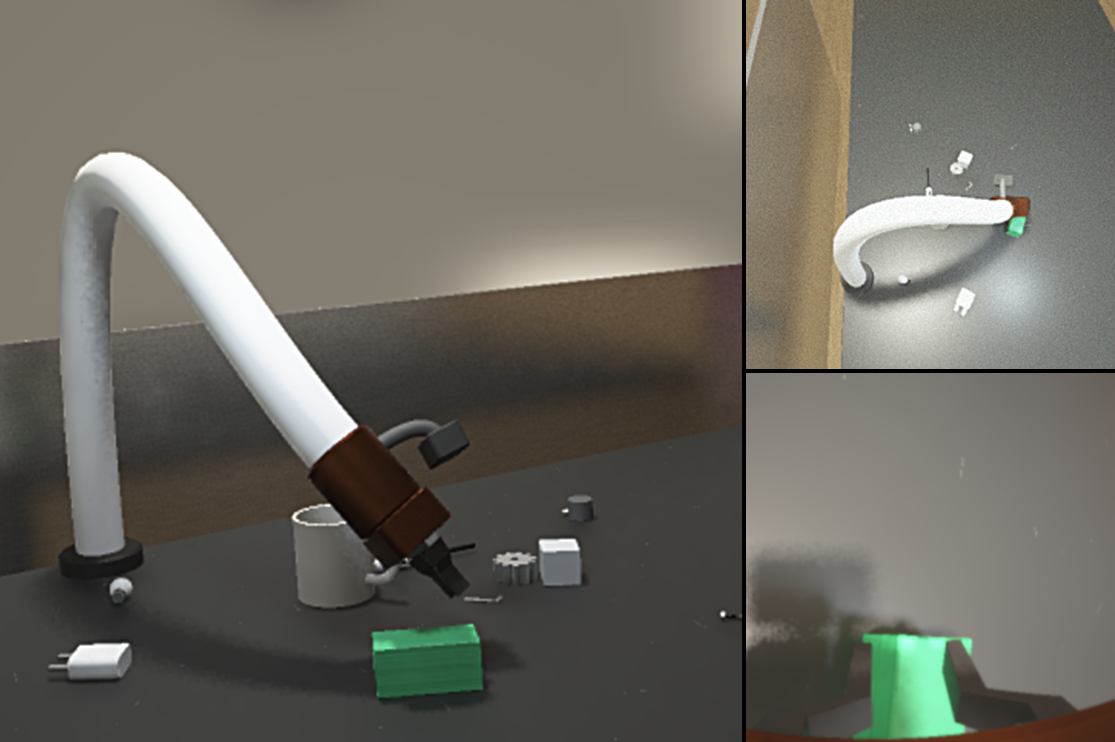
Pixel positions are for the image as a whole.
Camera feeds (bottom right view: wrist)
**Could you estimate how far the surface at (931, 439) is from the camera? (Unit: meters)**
Its depth is about 0.211 meters.

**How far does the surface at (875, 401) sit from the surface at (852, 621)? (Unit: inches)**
They're about 5.3 inches apart.

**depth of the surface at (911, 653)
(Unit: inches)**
It's about 5.1 inches away.

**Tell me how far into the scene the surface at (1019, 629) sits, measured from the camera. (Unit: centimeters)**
The camera is 21.7 centimeters from the surface at (1019, 629).

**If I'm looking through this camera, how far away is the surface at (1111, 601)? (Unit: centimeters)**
It's roughly 28.8 centimeters from the lens.

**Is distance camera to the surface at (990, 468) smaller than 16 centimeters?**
nope

